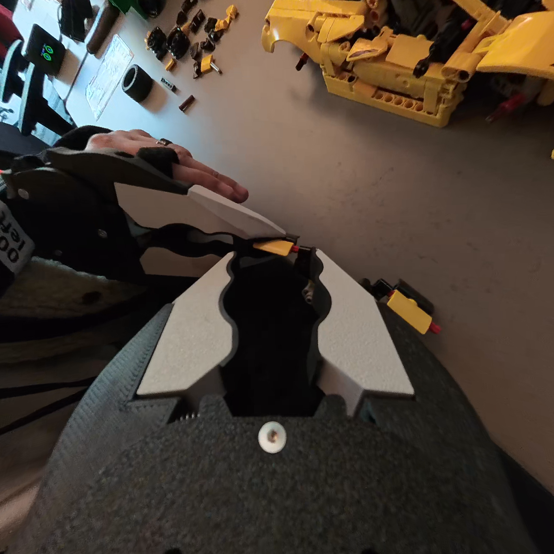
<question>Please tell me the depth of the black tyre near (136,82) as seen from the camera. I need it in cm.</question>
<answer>The camera sees the black tyre near (136,82) at a depth of 33.8 cm.</answer>
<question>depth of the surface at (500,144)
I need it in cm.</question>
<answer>The surface at (500,144) is at a depth of 13.8 cm.</answer>
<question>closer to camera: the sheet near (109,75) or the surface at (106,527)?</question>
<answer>Between the sheet near (109,75) and the surface at (106,527), the one closer to the camera is the surface at (106,527).</answer>
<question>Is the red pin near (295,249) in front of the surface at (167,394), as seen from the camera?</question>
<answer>no</answer>
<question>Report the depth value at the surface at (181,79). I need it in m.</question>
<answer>The distance from the camera to the surface at (181,79) is 0.317 m.</answer>
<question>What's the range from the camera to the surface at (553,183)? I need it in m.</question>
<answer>The distance between the lens and the surface at (553,183) is 0.125 m.</answer>
